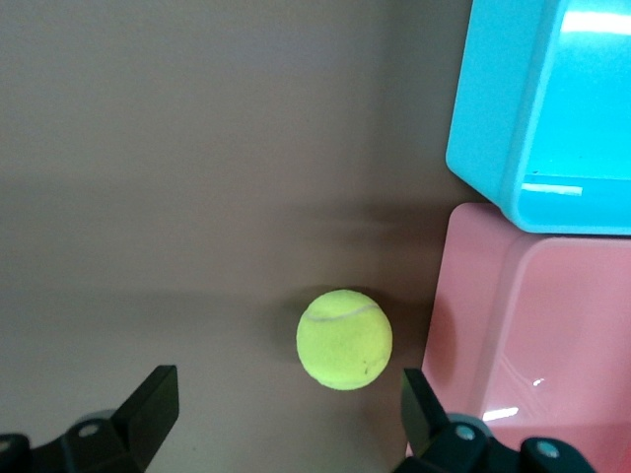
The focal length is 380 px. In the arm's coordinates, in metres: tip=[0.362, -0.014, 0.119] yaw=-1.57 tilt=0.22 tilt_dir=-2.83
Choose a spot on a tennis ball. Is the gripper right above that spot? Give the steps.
Tennis ball: at (345, 330)
Spot straight below the gripper: (289, 270)
Offset right in the image ~ 0.033 m
Offset up in the image ~ -0.021 m
Image right, in the arm's axes = (cos(yaw), sin(yaw)) = (cos(-1.57), sin(-1.57)) = (0.001, -1.000)
Image up, in the arm's axes = (-sin(yaw), cos(yaw)) = (1.000, 0.001)
Move = offset right * image right + offset up * image up = 0.033 * (0.001, -1.000) + (-0.021) * (1.000, 0.001) = (-0.021, -0.033) m
Goal = tip + move = (0.362, -0.014) + (-0.021, -0.033) = (0.341, -0.047) m
Length of the move = sqrt((-0.021)**2 + (-0.033)**2) = 0.039 m
Lined up (within 0.02 m)? 0.039 >= 0.02, so no
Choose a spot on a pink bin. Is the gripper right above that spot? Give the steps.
Pink bin: at (528, 350)
Spot straight below the gripper: (289, 270)
Offset right in the image ~ 0.191 m
Offset up in the image ~ -0.077 m
Image right, in the arm's axes = (cos(yaw), sin(yaw)) = (cos(-1.57), sin(-1.57)) = (0.001, -1.000)
Image up, in the arm's axes = (-sin(yaw), cos(yaw)) = (1.000, 0.001)
Move = offset right * image right + offset up * image up = 0.191 * (0.001, -1.000) + (-0.077) * (1.000, 0.001) = (-0.077, -0.191) m
Goal = tip + move = (0.362, -0.014) + (-0.077, -0.191) = (0.285, -0.205) m
Length of the move = sqrt((-0.077)**2 + (-0.191)**2) = 0.206 m
Lined up (within 0.02 m)? 0.206 >= 0.02, so no
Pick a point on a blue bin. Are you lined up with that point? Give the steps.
Blue bin: at (520, 53)
Spot straight below the gripper: (289, 270)
Offset right in the image ~ 0.104 m
Offset up in the image ~ 0.132 m
Image right, in the arm's axes = (cos(yaw), sin(yaw)) = (cos(-1.57), sin(-1.57)) = (0.001, -1.000)
Image up, in the arm's axes = (-sin(yaw), cos(yaw)) = (1.000, 0.001)
Move = offset right * image right + offset up * image up = 0.104 * (0.001, -1.000) + 0.132 * (1.000, 0.001) = (0.132, -0.104) m
Goal = tip + move = (0.362, -0.014) + (0.132, -0.104) = (0.494, -0.118) m
Length of the move = sqrt(0.132**2 + (-0.104)**2) = 0.168 m
Lined up (within 0.02 m)? 0.168 >= 0.02, so no
